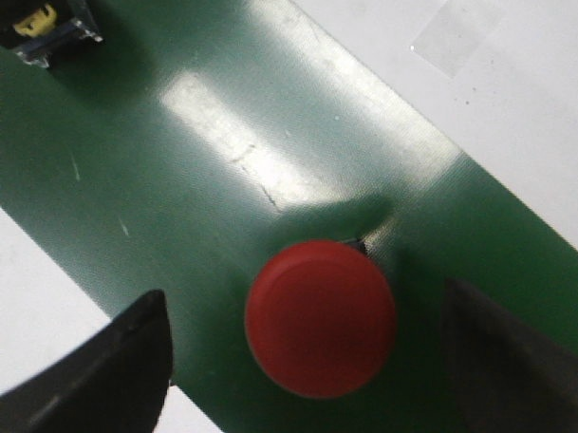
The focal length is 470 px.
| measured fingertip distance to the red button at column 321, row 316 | 0.3 cm |
